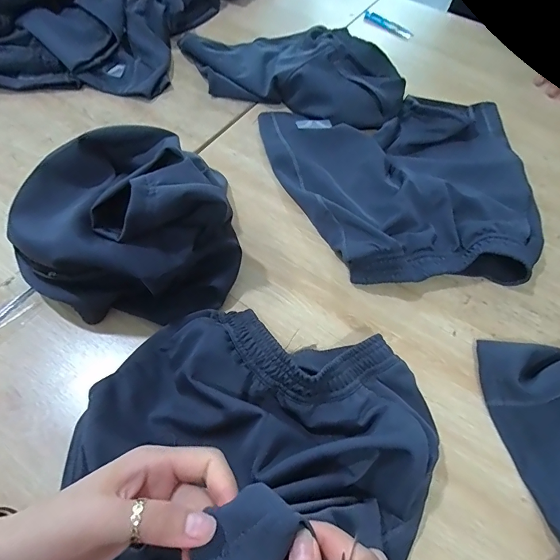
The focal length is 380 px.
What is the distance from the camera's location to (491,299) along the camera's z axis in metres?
0.466

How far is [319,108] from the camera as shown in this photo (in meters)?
0.599

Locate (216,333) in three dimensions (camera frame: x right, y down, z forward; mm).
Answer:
(-59, 50, 354)

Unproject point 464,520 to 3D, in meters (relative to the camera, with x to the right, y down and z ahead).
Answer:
(0.164, 0.213, 0.338)

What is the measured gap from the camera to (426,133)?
2.014 ft

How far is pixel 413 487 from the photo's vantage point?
30.7 centimetres

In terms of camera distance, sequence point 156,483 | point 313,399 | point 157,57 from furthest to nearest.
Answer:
point 157,57 > point 313,399 > point 156,483

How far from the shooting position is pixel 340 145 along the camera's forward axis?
55.5 centimetres

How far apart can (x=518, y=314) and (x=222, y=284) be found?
351 mm

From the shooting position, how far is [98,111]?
60.6 centimetres

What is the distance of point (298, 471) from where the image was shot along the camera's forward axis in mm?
298

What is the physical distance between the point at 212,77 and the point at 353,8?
0.440 metres

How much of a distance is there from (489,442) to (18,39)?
873mm

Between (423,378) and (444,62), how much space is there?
0.685 m

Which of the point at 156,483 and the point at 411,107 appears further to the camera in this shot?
the point at 411,107

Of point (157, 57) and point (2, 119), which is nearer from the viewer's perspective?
point (2, 119)

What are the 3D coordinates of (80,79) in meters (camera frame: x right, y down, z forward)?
(-0.327, -0.329, 0.626)

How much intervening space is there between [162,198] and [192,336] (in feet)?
0.440

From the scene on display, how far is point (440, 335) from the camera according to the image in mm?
435

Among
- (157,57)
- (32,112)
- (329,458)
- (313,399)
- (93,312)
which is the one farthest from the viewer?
(157,57)

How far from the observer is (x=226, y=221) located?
0.406 metres

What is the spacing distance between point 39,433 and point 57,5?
0.705 metres
